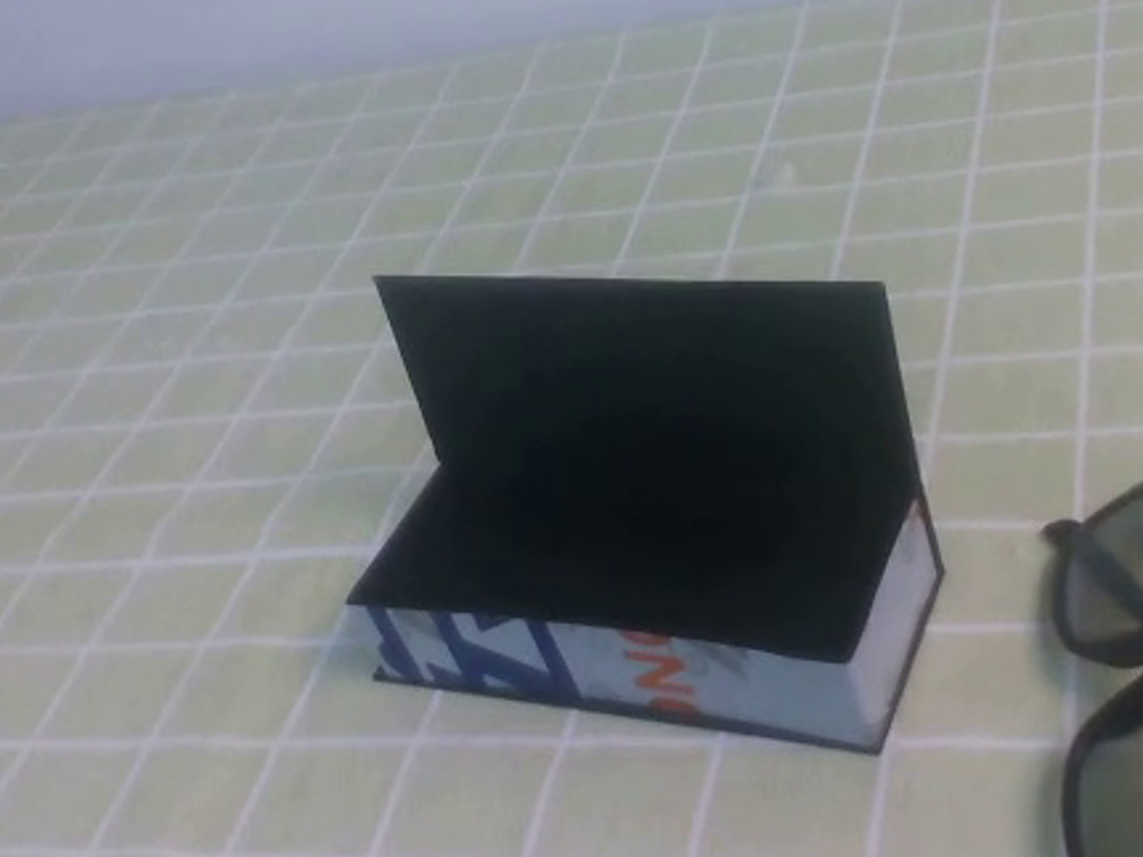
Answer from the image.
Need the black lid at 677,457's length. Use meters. I'd say 0.152 m.
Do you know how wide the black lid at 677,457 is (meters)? Looks like 0.099 m.
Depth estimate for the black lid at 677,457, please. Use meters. Maybe 0.468 m.
